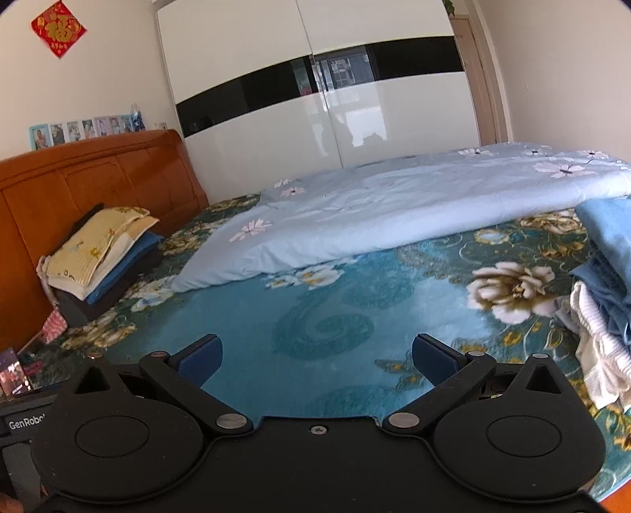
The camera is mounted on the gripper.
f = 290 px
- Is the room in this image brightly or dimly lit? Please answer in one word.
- Brightly
- How far back from the lens is the spot at pixel (165, 161)?
- 57.0in
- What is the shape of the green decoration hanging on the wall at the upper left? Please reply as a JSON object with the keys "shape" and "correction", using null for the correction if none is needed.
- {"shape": "diamond", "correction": "The decoration is red with gold-coloured details, not green."}
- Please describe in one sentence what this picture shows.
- The picture shows a bedroom in which a black two-jawed gripper is held in front of a bed with floral bedding, with folded fabric items on either side and a large glossy wardrobe in the background.
